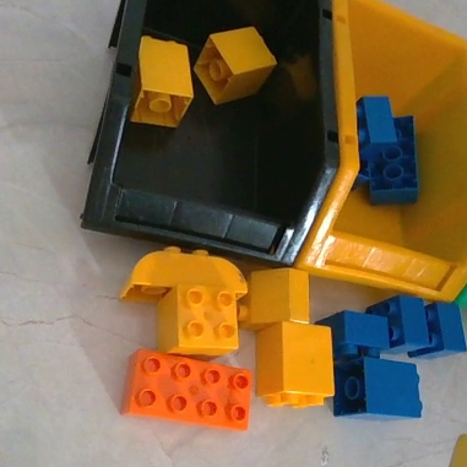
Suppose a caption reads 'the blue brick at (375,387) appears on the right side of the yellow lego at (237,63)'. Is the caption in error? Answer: no
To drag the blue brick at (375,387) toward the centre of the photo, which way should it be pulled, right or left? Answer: left
